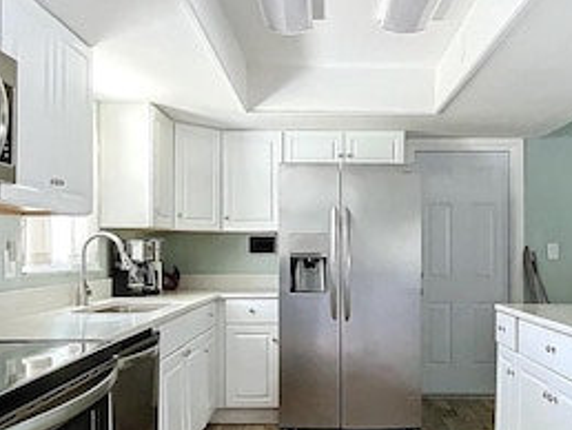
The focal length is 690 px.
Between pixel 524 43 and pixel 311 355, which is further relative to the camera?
pixel 311 355

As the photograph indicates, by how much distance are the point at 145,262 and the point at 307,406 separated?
53.2 inches

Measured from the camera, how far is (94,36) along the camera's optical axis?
9.50 ft

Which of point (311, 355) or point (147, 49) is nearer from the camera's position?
point (147, 49)

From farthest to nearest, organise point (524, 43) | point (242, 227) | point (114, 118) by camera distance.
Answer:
point (242, 227)
point (114, 118)
point (524, 43)

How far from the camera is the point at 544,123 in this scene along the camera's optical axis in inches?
177

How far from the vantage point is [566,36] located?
269cm

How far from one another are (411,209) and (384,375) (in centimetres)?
106

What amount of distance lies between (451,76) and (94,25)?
1.98 metres

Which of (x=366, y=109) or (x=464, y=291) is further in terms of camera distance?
(x=464, y=291)

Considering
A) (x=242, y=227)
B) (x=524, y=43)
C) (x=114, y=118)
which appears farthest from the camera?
(x=242, y=227)

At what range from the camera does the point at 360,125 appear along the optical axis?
4762 millimetres

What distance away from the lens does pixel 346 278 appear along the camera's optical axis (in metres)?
4.31

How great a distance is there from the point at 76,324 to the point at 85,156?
731mm

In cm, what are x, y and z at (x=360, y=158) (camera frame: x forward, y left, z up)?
(495, -54, 40)

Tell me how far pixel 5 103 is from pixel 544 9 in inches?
70.5

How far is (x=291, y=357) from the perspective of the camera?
4327 mm

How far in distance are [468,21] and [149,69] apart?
5.16ft

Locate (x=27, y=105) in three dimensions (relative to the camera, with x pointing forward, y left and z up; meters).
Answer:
(2.41, 0.86, 0.36)

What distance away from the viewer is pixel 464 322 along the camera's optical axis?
17.3 feet

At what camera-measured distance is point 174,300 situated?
406 cm

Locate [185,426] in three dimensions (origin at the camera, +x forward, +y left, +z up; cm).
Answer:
(354, 51, -109)

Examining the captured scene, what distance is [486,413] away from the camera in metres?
4.77
